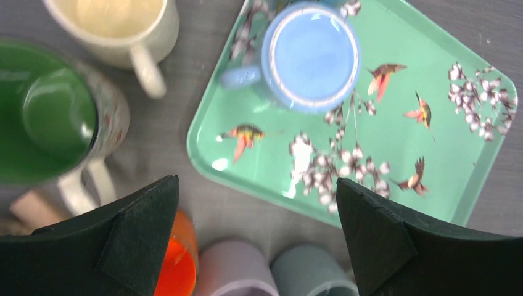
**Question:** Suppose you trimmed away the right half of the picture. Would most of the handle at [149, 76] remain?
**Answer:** yes

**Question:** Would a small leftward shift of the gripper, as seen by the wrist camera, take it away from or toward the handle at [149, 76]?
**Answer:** toward

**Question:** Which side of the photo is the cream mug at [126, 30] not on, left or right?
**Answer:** right

